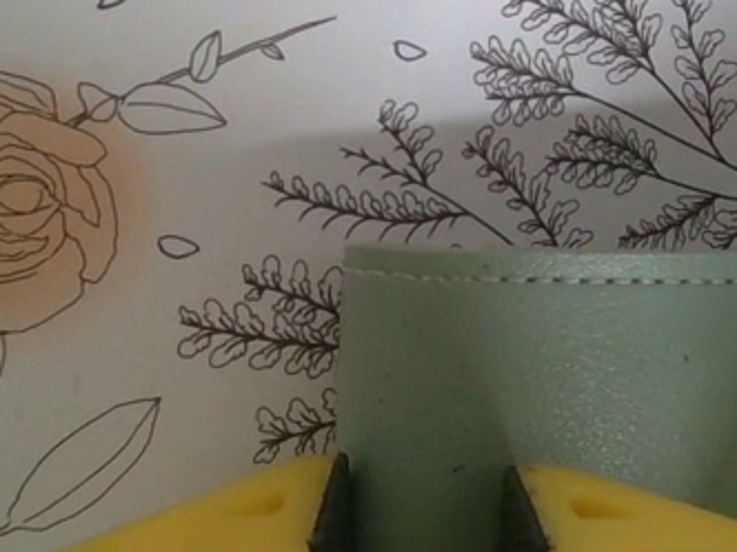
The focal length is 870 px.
Query: Check whether the distance from the camera to the point at [34, 227] is below 7 cm.
A. No
B. Yes
Result: A.
Query: How far is the point at [362, 202] from the point at [651, 103]?
A. 6.9 cm
B. 10.7 cm
C. 4.5 cm
Result: C.
Query: Tell me if the point at [245, 103] is beyond 30 cm from the camera.
A. No
B. Yes
Result: A.
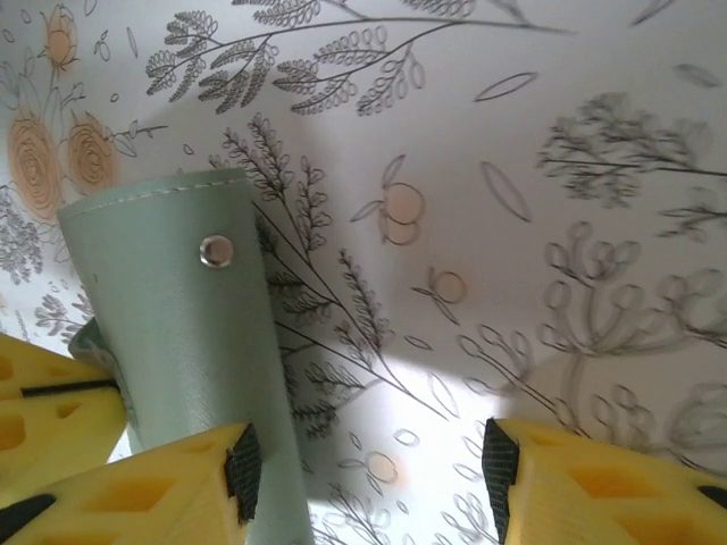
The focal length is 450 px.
Query: Check whether the distance from the camera to the point at [208, 446] is below 3.2 cm.
A. No
B. Yes
Result: A.
Query: How far is the point at [625, 130] from the point at [419, 161]?
A. 1.8 cm
B. 3.7 cm
Result: B.
Query: Tell me if the point at [660, 105] is beyond 3.2 cm from the camera.
A. No
B. Yes
Result: B.
